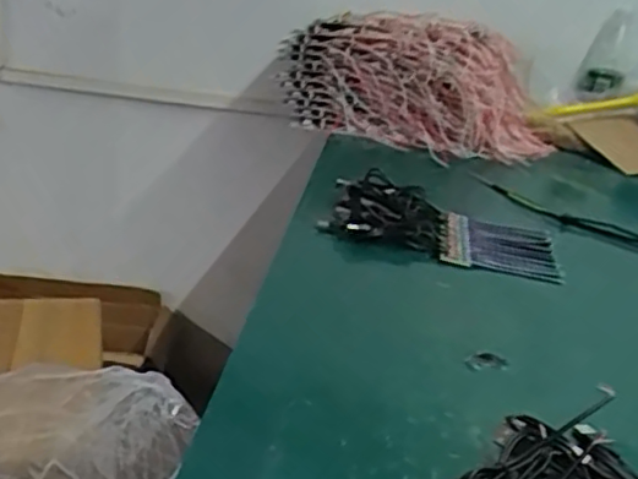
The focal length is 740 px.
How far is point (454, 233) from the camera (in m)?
0.826
